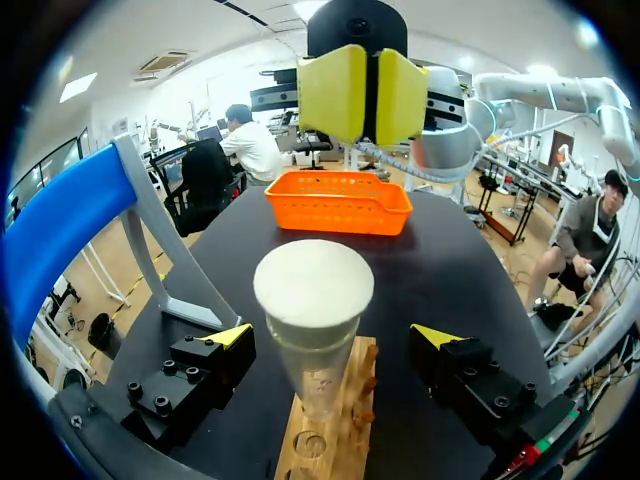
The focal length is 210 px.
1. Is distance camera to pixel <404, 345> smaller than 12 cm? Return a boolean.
False
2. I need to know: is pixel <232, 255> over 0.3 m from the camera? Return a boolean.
True
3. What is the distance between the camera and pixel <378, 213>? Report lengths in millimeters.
Looks like 390 mm.
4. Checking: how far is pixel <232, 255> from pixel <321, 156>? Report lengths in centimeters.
Straight line: 369.7 cm.
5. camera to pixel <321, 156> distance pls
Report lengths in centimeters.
About 364.9 cm from the camera.
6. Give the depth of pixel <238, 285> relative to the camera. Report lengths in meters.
Roughly 0.325 m from the viewpoint.
